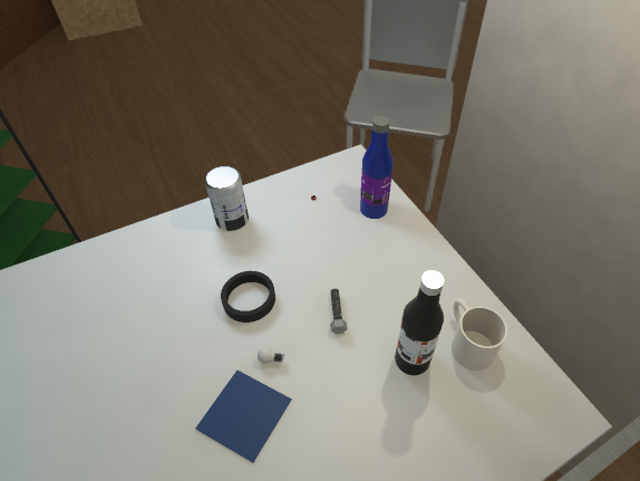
Measured from the camera, the bottle at column 420, row 326 is 68.8 centimeters away.
Measured from the camera, the can at column 226, row 198 is 93.1 centimeters away.
Measured from the camera, the tile at column 244, row 415 is 76.9 centimeters away.
